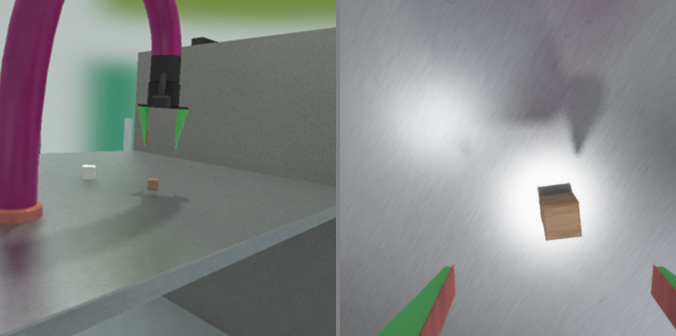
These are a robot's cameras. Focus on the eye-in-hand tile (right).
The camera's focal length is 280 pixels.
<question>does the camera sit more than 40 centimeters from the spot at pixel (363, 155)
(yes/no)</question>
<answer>No.</answer>
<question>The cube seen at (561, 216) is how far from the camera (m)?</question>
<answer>0.183 meters.</answer>
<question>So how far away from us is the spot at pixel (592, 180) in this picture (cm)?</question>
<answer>20.2 centimeters.</answer>
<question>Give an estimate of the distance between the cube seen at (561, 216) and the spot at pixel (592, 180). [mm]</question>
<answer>40 millimeters.</answer>
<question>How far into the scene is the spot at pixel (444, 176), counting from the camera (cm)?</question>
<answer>20.7 centimeters.</answer>
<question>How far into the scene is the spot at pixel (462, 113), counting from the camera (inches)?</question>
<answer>7.8 inches.</answer>
